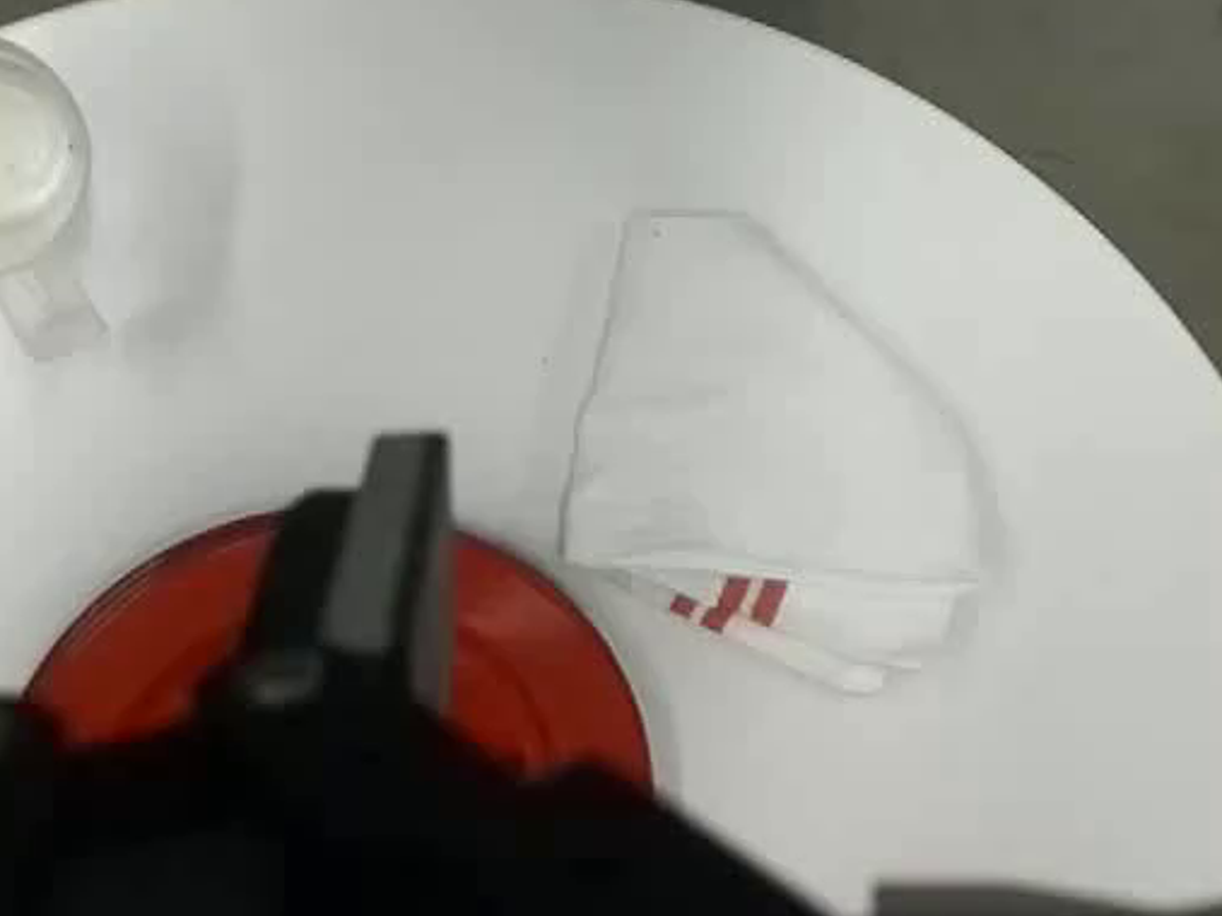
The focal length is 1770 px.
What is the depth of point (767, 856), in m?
0.776
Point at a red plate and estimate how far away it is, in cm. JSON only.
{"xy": [545, 705], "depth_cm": 71.6}
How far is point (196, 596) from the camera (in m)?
0.681
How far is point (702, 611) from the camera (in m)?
0.750
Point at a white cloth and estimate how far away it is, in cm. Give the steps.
Location: (770, 507)
Edge pixels: (598, 365), (982, 540)
Apparent span = √((982 - 598)² + (540 - 365)²) = 422 px
True span ≈ 18.9 cm
Depth = focal length × true span / apparent span = 1770 × 18.9 / 422 = 79.3 cm
